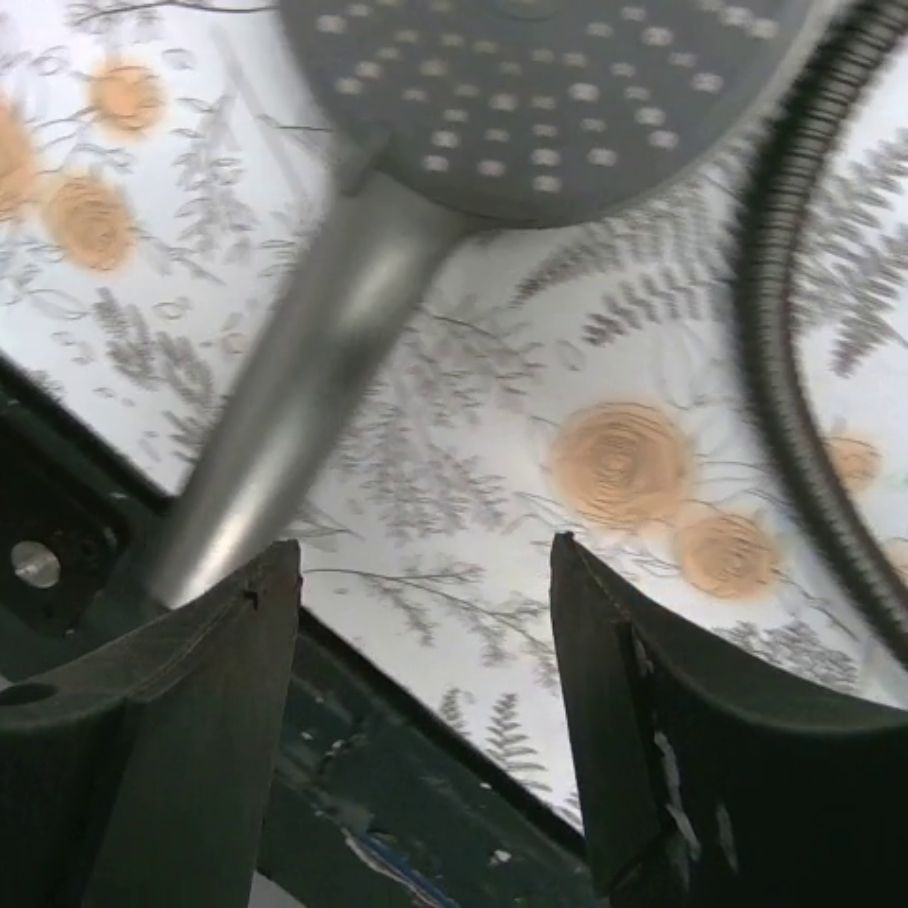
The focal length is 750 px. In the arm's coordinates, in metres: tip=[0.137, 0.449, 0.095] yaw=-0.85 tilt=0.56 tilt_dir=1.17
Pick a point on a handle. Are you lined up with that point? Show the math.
Handle: pixel (383, 244)
Where the gripper would land: (497, 434)
Error right in the picture ≈ -0.023 m
Error up in the picture ≈ 0.055 m
Picture right, in the arm's axes = (cos(yaw), sin(yaw)) = (cos(-0.85), sin(-0.85)) = (0.660, -0.751)
Picture up, in the arm's axes = (-sin(yaw), cos(yaw)) = (0.751, 0.660)
Move = error right × picture right + error up × picture up = -0.023 × (0.660, -0.751) + 0.055 × (0.751, 0.660) = (0.026, 0.054) m
Goal = tip + move = (0.137, 0.449) + (0.026, 0.054) = (0.163, 0.503) m
Distance to move = √(0.026² + 0.054²) = 0.060 m
Lined up (within 0.02 m)? 0.060 ≥ 0.02, so no
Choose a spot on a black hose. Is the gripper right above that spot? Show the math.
Black hose: pixel (844, 65)
Where the gripper would land: (497, 434)
Error right in the picture ≈ 0.074 m
Error up in the picture ≈ 0.093 m
Picture right, in the arm's axes = (cos(yaw), sin(yaw)) = (cos(-0.85), sin(-0.85)) = (0.660, -0.751)
Picture up, in the arm's axes = (-sin(yaw), cos(yaw)) = (0.751, 0.660)
Move = error right × picture right + error up × picture up = 0.074 × (0.660, -0.751) + 0.093 × (0.751, 0.660) = (0.119, 0.006) m
Goal = tip + move = (0.137, 0.449) + (0.119, 0.006) = (0.256, 0.455) m
Distance to move = √(0.119² + 0.006²) = 0.119 m
Lined up (within 0.02 m)? 0.119 ≥ 0.02, so no
